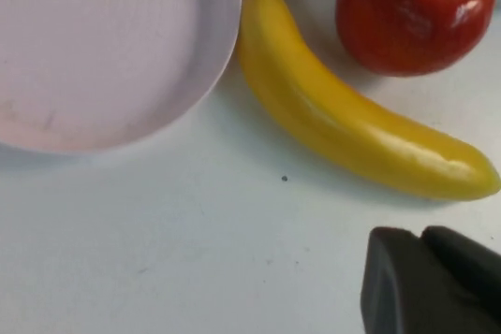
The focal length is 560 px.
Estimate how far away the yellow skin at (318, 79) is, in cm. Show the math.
Real size ≈ 15.4 cm
Edge pixels: (243, 9), (446, 200)
Size in pixels = √((446 - 243)² + (200 - 9)²) = 279 px
Depth = focal length × real size / size in pixels = 560 × 15.4 / 279 = 30.9 cm
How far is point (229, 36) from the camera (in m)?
0.31
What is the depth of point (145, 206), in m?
0.29
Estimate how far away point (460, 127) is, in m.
0.35
